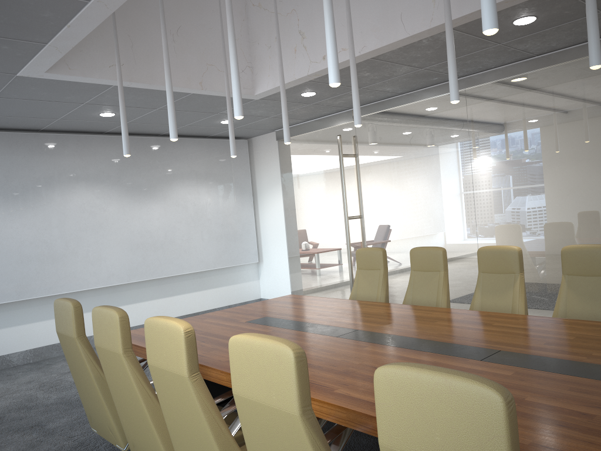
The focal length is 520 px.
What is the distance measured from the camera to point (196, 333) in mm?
4660

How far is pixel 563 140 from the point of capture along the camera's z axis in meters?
6.11

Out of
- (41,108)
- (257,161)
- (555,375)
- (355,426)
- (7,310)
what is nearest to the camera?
(355,426)

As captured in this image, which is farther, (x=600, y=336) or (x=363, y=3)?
(x=363, y=3)

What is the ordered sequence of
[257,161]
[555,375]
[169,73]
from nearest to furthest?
[555,375], [169,73], [257,161]

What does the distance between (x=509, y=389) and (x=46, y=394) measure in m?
5.54

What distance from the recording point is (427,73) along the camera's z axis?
21.6 feet

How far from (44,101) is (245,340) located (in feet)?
17.9

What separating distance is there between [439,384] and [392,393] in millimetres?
177

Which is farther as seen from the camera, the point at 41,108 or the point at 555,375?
the point at 41,108

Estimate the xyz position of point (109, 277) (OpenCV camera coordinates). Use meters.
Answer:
(-3.12, 0.85, 8.51)

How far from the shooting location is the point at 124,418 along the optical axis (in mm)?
3477

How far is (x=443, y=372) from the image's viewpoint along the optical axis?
1451 millimetres

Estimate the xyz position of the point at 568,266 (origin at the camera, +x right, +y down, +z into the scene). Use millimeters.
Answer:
(2308, 351, 4484)

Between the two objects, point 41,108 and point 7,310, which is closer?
point 41,108

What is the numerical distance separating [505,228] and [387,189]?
1.97 m

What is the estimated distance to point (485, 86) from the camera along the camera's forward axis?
678cm

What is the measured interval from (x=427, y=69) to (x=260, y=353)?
524 cm

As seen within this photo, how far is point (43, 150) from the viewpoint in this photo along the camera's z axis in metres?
7.92

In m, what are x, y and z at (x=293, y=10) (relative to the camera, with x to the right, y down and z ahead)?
(-0.09, -2.56, 6.20)

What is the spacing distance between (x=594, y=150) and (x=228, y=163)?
638 centimetres

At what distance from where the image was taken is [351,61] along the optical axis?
15.5 feet

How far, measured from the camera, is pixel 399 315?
184 inches
